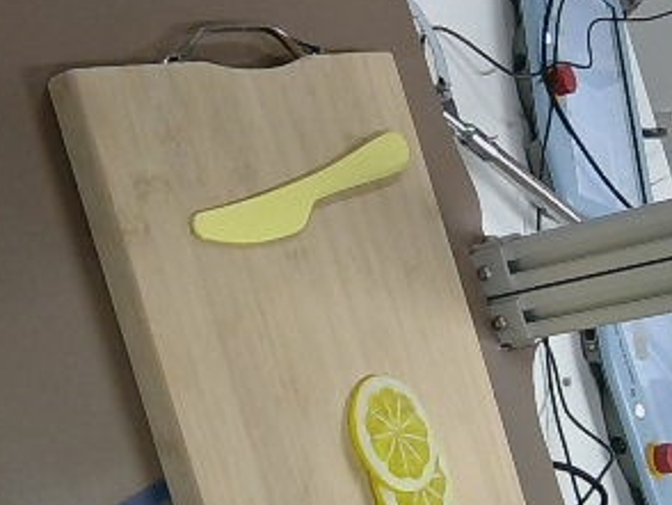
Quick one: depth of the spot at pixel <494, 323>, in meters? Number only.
0.645

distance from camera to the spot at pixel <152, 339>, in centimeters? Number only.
42.4

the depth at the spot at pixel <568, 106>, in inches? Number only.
39.5

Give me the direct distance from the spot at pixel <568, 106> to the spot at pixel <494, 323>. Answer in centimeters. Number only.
42.3

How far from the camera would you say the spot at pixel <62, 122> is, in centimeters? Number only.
42.7

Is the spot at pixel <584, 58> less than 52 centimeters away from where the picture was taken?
no

